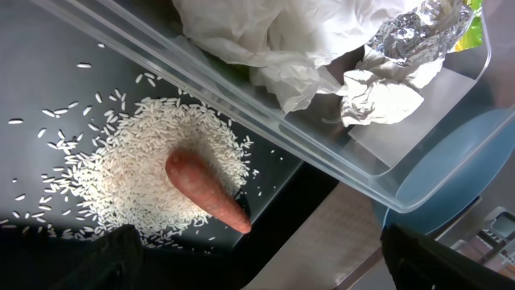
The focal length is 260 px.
Input: Does the orange carrot measure less than 1 centimeter from side to side?
A) Yes B) No
Output: B)
Input: Checking: how far is the foil scrap from my camera right now?
A) 107.7 centimeters B) 28.6 centimeters C) 55.5 centimeters D) 14.8 centimeters
Output: D)
